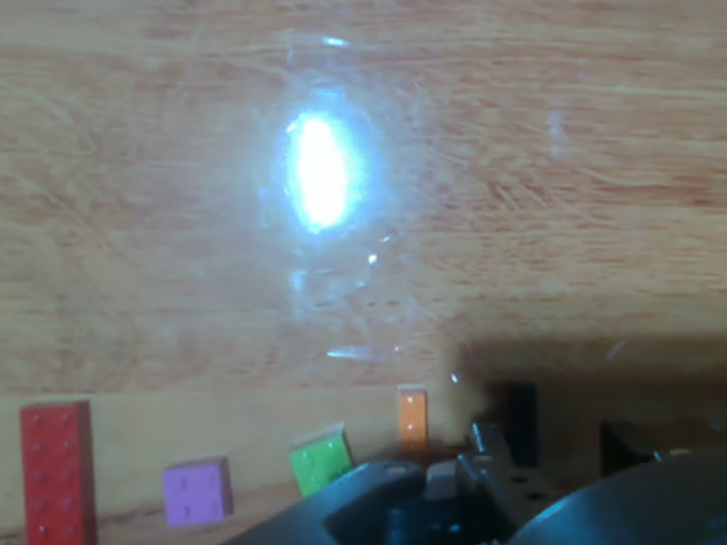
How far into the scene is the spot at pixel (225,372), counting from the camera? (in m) about 0.246 m
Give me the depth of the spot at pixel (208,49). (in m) about 0.246 m
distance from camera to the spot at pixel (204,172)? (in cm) about 24.7 cm
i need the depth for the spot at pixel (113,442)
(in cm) about 24.8 cm
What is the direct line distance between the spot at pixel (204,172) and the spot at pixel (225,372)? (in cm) about 6.0 cm
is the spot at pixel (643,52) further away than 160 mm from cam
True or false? true
